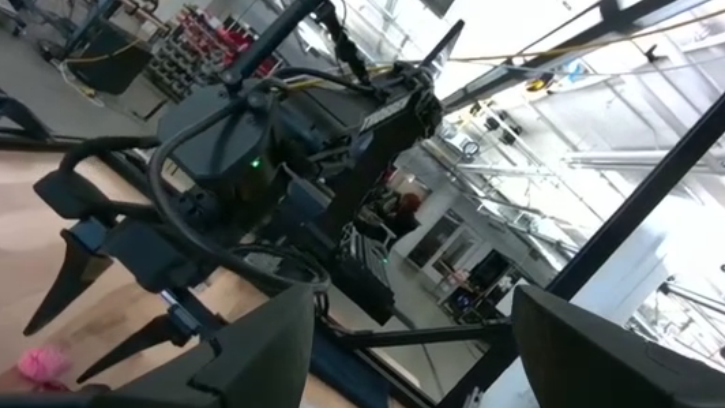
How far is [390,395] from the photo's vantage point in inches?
21.46

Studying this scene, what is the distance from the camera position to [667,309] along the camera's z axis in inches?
75.74

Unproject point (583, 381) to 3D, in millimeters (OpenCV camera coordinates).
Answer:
(38, 31, 73)

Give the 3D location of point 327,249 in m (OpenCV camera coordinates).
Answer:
(-0.053, 0.070, 0.687)

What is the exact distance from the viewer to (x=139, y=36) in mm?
2345

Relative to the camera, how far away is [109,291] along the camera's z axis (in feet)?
1.216

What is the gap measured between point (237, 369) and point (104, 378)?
29.6 cm

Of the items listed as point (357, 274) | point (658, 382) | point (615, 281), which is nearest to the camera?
point (658, 382)

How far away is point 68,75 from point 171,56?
565 mm

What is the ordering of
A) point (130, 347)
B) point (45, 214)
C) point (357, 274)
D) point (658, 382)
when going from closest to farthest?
point (658, 382) → point (130, 347) → point (45, 214) → point (357, 274)

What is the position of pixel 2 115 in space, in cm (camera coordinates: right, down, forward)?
(-37.6, -9.2, 47.3)

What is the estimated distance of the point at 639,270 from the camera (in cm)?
180.7

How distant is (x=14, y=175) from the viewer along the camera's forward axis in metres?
0.413

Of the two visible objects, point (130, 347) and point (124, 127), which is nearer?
point (130, 347)

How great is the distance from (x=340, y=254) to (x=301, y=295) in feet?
1.979

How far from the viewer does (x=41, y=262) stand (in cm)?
34.5

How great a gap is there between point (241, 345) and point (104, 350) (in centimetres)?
30.5

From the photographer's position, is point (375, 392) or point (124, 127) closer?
point (375, 392)

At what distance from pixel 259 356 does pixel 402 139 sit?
22.22 inches

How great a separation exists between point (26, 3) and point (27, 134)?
223.8cm

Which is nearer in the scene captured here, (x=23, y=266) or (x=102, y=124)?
(x=23, y=266)

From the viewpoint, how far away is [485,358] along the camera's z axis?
56.1 centimetres

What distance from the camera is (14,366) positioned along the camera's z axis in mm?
261
